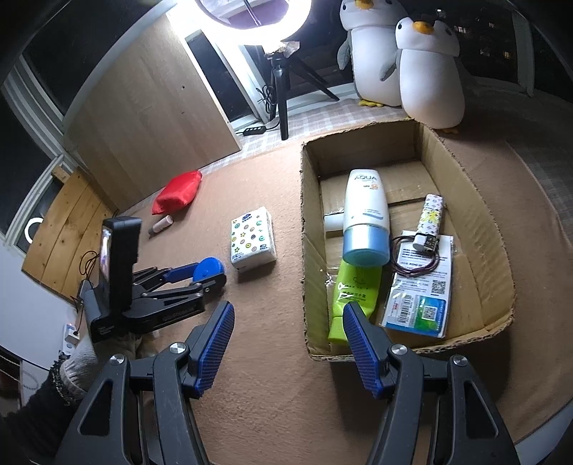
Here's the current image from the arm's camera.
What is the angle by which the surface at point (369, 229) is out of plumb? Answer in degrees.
78
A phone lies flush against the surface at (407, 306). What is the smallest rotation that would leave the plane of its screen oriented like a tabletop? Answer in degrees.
6
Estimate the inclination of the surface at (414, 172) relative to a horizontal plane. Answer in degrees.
2
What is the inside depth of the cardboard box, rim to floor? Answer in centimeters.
5.8
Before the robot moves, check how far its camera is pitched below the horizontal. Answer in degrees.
48
